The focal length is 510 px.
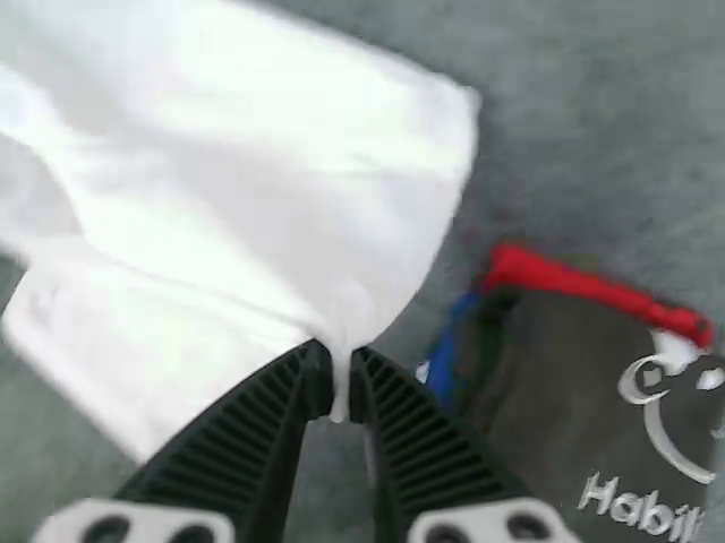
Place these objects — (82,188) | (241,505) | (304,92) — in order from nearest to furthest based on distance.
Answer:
(241,505) < (82,188) < (304,92)

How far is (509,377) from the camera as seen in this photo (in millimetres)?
232

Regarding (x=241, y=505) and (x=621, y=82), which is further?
(x=621, y=82)

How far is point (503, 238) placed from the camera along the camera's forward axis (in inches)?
11.22

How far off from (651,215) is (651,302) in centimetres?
5.1

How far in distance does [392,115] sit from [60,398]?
217 millimetres

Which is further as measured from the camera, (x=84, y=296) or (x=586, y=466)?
(x=586, y=466)

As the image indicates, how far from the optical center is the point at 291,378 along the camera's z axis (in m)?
0.12

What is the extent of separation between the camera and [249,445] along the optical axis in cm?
9.3

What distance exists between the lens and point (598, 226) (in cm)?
29.4

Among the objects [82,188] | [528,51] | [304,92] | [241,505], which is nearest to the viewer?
[241,505]

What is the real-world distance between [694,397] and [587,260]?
90 mm

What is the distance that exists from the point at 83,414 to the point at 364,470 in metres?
0.15

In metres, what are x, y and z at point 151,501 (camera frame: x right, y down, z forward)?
(-0.034, 0.035, 0.078)

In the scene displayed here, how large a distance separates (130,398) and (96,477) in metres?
0.06

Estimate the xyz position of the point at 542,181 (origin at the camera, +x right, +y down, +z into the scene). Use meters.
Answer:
(0.094, -0.050, 0.285)

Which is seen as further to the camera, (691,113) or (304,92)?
(691,113)

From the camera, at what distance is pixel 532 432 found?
0.794 feet

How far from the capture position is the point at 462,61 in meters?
0.27

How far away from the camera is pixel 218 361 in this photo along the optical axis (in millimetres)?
240

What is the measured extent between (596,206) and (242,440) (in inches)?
10.16

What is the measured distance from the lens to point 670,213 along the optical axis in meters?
0.30

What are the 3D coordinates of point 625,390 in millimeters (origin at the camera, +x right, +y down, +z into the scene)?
(131, 62, 266)
